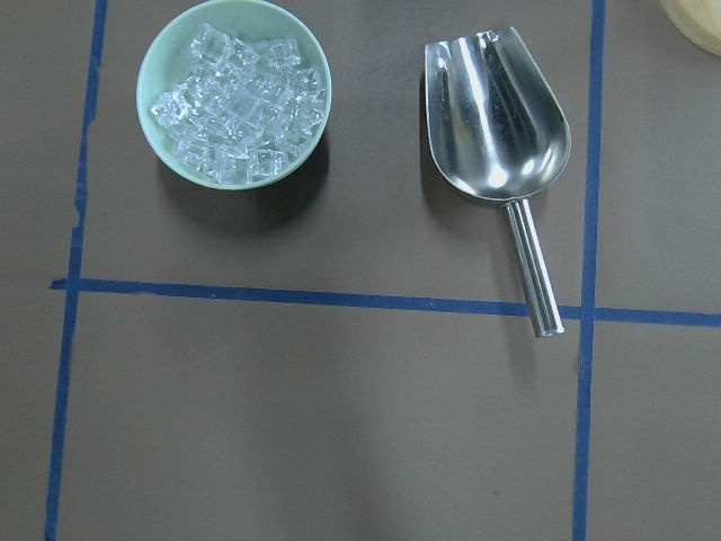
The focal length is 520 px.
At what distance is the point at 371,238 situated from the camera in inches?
15.96

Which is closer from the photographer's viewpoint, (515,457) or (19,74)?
(515,457)

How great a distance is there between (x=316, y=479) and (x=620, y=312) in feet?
0.866

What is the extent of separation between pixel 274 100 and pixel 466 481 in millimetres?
316

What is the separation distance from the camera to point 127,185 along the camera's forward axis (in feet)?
1.358

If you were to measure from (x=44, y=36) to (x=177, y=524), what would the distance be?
0.404m

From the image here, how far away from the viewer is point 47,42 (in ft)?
1.387

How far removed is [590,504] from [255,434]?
25.8 cm

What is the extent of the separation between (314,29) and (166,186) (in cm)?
17.2

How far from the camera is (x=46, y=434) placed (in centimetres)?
40.4

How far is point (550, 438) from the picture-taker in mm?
392

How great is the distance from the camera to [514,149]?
1.250ft

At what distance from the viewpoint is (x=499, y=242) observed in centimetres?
40.2

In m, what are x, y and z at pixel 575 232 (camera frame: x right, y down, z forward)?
(0.164, -0.028, 0.401)

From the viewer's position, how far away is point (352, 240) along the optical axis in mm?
406

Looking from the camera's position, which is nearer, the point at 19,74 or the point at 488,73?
the point at 488,73

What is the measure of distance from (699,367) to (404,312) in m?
0.225

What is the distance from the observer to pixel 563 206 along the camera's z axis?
0.402 m

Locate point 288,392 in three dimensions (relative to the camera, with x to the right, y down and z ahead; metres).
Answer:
(-0.056, 0.095, 0.400)

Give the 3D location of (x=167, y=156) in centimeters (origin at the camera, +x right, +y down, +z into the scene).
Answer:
(-13.5, -7.8, 36.2)
